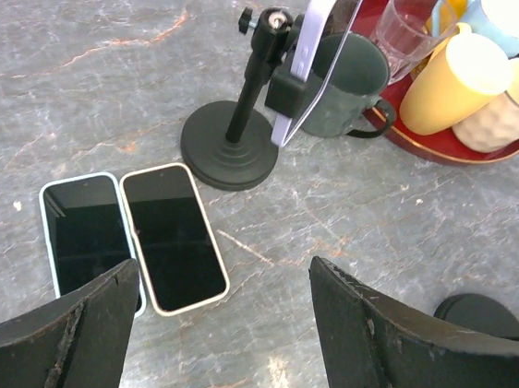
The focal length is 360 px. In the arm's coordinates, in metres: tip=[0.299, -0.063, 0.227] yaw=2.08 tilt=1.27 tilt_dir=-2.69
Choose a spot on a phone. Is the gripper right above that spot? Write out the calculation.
Phone: pixel (308, 64)
Going straight down, the gripper lands at: (189, 325)
Gap right in the image ≈ 0.052 m
Gap up in the image ≈ 0.129 m
Image right, in the arm's axes = (cos(yaw), sin(yaw)) = (cos(2.08), sin(2.08)) = (-0.487, 0.873)
Image up, in the arm's axes = (-sin(yaw), cos(yaw)) = (-0.873, -0.487)
Move = gap right × image right + gap up × image up = 0.052 × (-0.487, 0.873) + 0.129 × (-0.873, -0.487) = (-0.138, -0.017) m
Target = tip + move = (0.299, -0.063) + (-0.138, -0.017) = (0.161, -0.080) m
Length of the move = √((-0.138)² + (-0.017)²) = 0.139 m
Lined up (within 0.02 m)? 0.139 ≥ 0.02, so no
